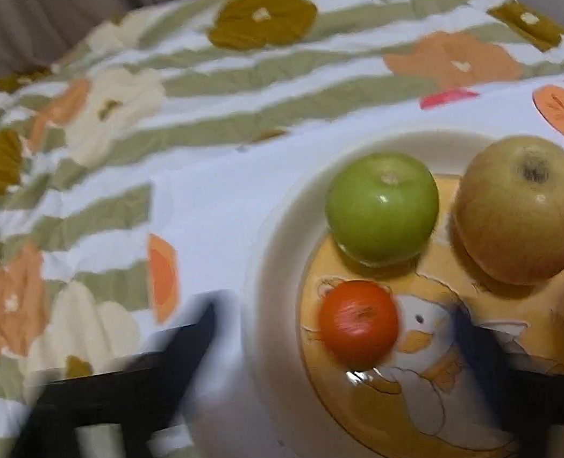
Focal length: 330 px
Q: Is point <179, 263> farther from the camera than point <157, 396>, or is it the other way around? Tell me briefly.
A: I think point <179, 263>.
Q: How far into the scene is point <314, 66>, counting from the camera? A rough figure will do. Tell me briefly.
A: It's roughly 56 cm from the lens.
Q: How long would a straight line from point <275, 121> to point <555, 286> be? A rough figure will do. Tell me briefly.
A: roughly 47 cm
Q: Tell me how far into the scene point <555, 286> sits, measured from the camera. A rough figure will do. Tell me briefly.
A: About 13 cm.
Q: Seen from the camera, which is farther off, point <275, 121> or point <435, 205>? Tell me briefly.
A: It's point <275, 121>.
